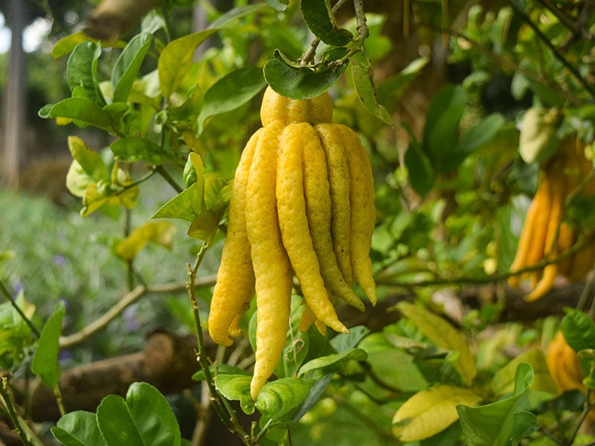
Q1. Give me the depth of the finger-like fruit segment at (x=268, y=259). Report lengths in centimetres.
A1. 49.8

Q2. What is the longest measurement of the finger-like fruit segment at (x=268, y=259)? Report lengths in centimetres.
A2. 14.4

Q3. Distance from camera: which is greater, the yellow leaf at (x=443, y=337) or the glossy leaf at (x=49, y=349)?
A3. yellow leaf

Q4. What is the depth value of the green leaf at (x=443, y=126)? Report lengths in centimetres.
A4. 80.4

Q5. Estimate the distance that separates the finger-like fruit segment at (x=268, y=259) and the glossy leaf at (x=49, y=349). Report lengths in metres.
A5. 0.216

